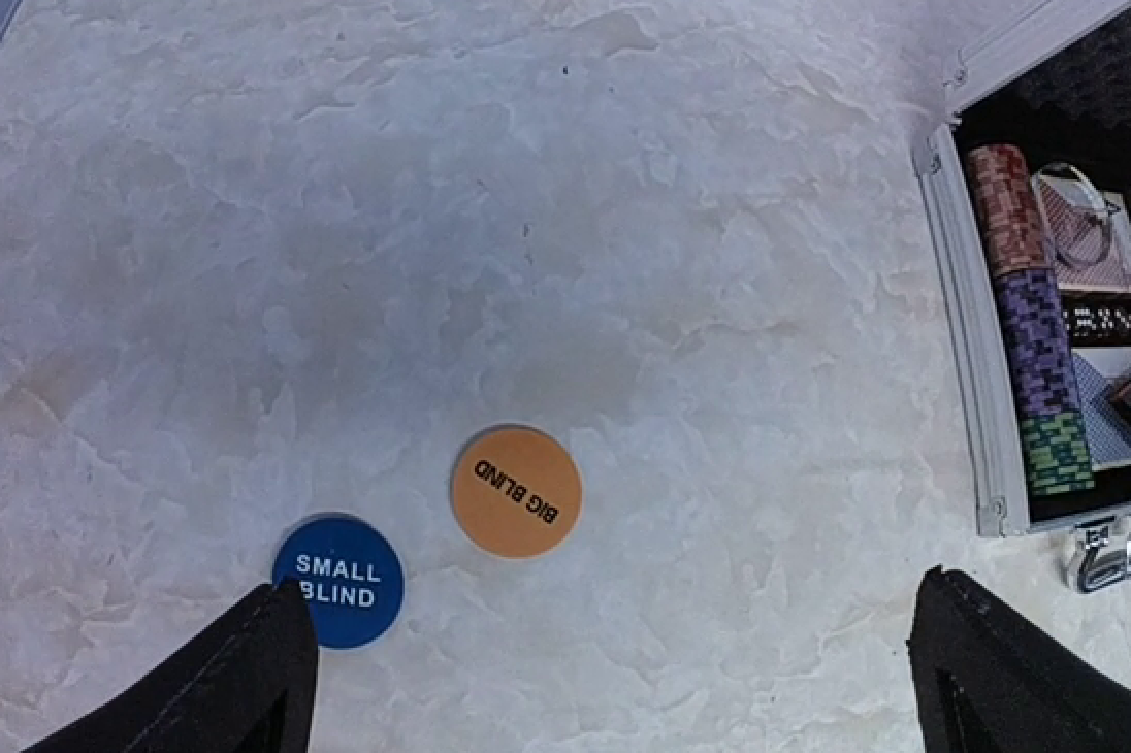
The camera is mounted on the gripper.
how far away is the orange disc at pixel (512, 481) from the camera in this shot 10.4 in
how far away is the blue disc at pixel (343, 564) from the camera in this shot 9.4 in
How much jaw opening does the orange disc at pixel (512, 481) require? 1.9 in
